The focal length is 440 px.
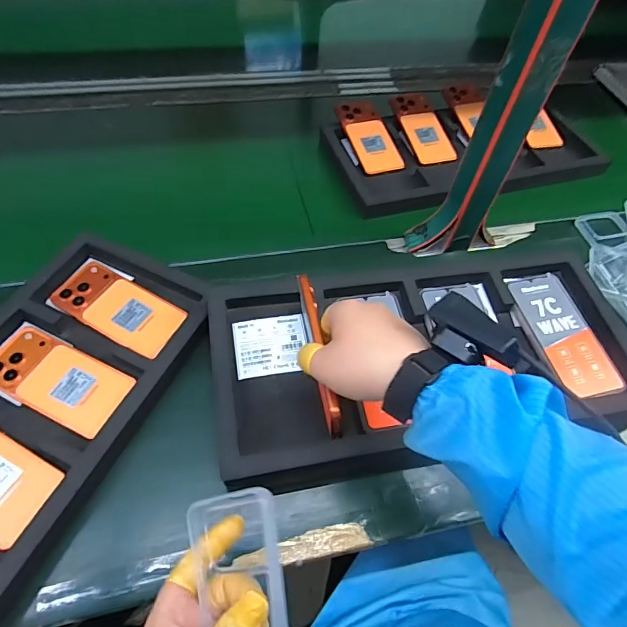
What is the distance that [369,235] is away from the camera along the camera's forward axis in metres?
0.687

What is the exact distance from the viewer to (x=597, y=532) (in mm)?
252

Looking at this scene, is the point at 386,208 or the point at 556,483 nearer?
the point at 556,483

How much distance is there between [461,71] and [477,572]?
96.8 cm

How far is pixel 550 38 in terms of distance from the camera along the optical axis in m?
0.419

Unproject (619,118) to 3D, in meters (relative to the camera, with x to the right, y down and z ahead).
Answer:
(0.714, -0.454, 1.024)

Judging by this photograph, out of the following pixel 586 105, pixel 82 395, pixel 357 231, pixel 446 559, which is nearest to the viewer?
pixel 82 395

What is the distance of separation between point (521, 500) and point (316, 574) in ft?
1.561

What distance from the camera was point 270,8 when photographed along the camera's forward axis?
88.67 inches

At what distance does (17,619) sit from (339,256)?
1.829 feet

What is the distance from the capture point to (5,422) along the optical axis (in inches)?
18.29

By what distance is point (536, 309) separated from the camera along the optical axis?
55.1 centimetres

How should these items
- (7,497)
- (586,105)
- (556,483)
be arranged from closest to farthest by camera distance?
1. (556,483)
2. (7,497)
3. (586,105)

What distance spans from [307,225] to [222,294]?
8.73 inches

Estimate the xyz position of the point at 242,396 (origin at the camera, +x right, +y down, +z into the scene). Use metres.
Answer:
(-0.077, 0.091, 0.478)

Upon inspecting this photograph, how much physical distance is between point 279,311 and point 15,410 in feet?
1.008

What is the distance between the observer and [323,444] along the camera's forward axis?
448 mm

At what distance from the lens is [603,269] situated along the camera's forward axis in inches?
26.96

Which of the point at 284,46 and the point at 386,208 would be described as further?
the point at 284,46

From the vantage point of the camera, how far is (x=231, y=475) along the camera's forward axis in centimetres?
40.9

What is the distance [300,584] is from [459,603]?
0.786 feet

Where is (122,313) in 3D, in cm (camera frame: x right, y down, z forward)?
(-23.6, 0.0, 54.2)

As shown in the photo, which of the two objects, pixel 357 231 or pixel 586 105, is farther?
pixel 586 105
